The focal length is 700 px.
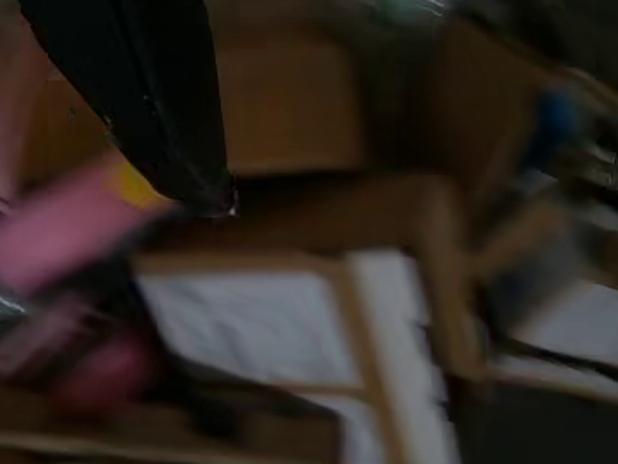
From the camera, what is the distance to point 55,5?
2.86 inches

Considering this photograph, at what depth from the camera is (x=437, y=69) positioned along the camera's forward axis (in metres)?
0.82

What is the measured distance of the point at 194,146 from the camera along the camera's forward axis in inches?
3.65

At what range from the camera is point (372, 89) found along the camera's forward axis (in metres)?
0.90

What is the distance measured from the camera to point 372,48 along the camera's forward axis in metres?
0.88

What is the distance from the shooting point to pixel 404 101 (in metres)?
0.88

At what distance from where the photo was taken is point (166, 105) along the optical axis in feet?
0.27
